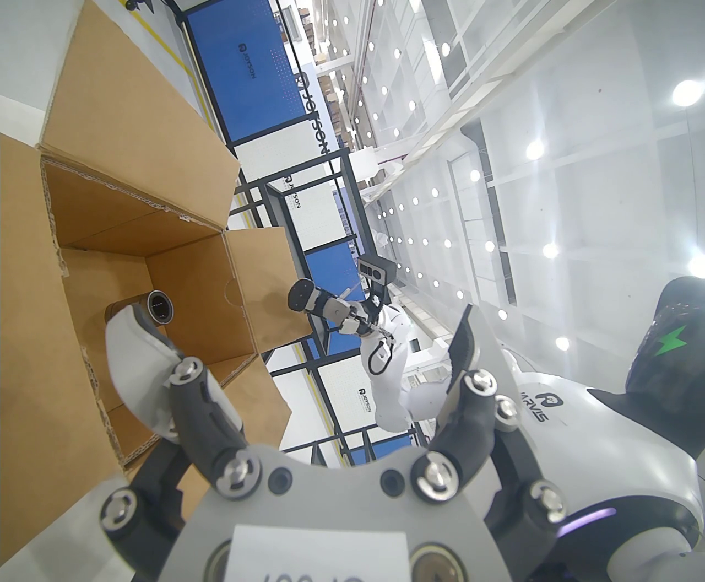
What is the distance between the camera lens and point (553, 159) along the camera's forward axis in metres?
3.616

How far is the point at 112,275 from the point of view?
38.0 centimetres

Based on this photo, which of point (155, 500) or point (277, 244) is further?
point (277, 244)

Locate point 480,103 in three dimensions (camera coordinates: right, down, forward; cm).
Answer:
(240.5, -320.6, 422.0)

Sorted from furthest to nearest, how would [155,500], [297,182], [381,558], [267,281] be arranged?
[297,182] → [267,281] → [155,500] → [381,558]

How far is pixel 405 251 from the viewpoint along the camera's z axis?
7201 millimetres

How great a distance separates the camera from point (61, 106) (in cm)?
15.7

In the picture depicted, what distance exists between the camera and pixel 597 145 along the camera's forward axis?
3.092 metres

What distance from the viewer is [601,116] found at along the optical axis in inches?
115.96

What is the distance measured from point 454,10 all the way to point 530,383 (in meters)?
5.457

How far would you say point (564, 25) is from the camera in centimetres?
271.5

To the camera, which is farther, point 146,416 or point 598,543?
point 598,543

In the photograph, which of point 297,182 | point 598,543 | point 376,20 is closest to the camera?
point 598,543

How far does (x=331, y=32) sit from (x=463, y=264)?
563.3cm

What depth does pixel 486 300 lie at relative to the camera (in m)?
5.606

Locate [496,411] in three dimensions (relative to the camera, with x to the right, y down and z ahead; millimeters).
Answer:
(50, 36, 80)

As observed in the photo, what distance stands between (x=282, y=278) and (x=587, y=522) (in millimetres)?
546

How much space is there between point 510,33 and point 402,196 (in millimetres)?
3869

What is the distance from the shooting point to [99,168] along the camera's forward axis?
0.664 feet

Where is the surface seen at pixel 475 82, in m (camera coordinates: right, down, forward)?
(2.046, -3.141, 3.686)

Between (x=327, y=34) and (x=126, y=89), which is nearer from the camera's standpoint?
(x=126, y=89)

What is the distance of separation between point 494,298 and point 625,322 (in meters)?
2.194

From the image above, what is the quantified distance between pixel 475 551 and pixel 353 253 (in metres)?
3.083
